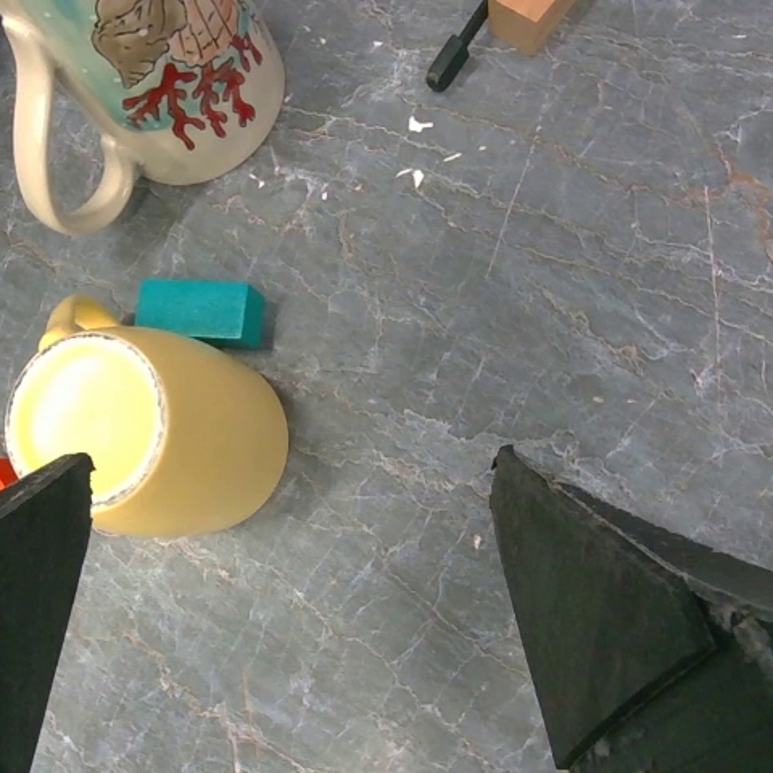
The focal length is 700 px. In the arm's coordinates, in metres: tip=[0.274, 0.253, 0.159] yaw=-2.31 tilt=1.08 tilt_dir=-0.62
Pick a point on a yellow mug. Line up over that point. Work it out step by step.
Yellow mug: at (132, 395)
Going straight down, the gripper lands at: (372, 489)
Gap right in the picture ≈ -0.060 m
Gap up in the picture ≈ 0.025 m
Picture right, in the arm's axes = (cos(yaw), sin(yaw)) = (cos(-2.31), sin(-2.31)) = (-0.674, -0.739)
Picture up, in the arm's axes = (-sin(yaw), cos(yaw)) = (0.739, -0.674)
Move = gap right × picture right + gap up × picture up = -0.060 × (-0.674, -0.739) + 0.025 × (0.739, -0.674) = (0.059, 0.027) m
Goal = tip + move = (0.274, 0.253) + (0.059, 0.027) = (0.333, 0.280) m
Distance to move = √(0.059² + 0.027²) = 0.065 m
Lined up already (within 0.02 m)? 0.065 ≥ 0.02, so no
